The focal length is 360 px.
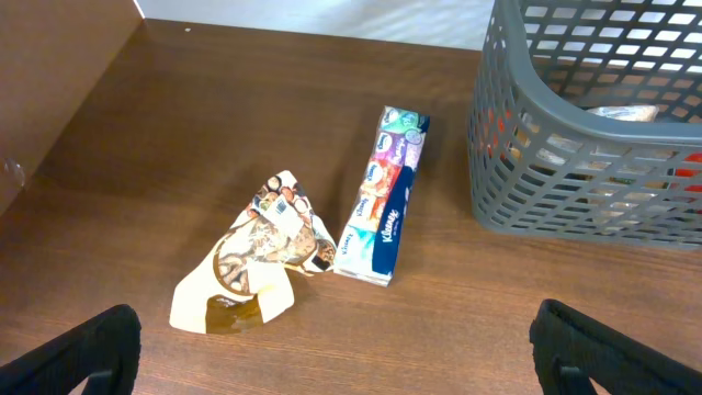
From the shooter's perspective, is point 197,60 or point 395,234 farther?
point 197,60

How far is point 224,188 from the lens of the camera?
0.548m

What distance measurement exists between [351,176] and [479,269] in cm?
23.1

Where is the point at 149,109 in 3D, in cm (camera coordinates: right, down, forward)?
(-35.9, -15.9, 62.8)

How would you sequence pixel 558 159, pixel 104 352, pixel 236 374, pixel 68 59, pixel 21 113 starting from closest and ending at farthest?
pixel 104 352
pixel 558 159
pixel 236 374
pixel 21 113
pixel 68 59

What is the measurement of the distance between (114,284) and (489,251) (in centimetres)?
51.3

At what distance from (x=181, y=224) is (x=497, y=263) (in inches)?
17.79

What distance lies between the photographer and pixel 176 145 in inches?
23.18

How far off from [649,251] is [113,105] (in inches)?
35.00

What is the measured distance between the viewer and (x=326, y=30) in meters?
0.714

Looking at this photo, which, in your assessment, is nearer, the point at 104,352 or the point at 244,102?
the point at 104,352

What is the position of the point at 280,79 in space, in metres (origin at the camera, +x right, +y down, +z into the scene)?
(-0.134, -0.222, 0.663)

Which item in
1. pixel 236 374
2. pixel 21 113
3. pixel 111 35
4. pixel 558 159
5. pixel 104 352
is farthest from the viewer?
pixel 111 35

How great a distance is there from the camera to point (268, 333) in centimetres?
44.5

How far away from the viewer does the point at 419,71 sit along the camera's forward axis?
2.205 feet

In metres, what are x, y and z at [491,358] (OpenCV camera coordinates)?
(0.170, 0.194, 0.430)

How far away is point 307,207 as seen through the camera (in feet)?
1.561

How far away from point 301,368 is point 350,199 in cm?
23.9

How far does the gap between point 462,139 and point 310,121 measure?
10.14 inches

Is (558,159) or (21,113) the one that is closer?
(558,159)

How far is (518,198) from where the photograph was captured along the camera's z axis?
40.4 cm

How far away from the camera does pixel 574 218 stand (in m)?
0.417

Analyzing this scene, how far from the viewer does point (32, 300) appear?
1.520 ft
